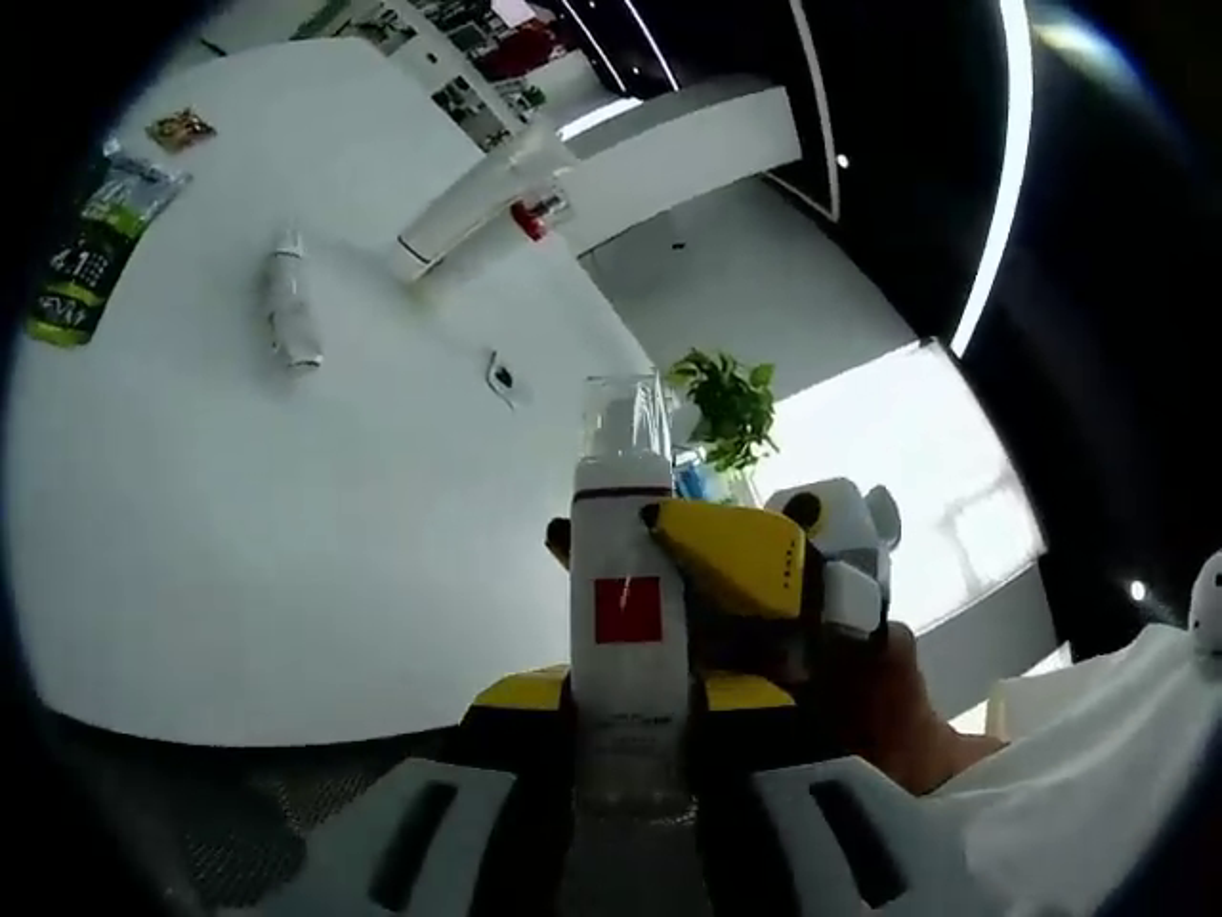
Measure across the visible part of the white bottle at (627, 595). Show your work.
Real size: about 2.6 cm
Endpoints: (571, 595), (682, 595)
Apparent size = 682 - 571 = 111 px
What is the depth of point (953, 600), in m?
1.83
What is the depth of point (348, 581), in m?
0.16
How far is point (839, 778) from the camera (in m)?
0.05
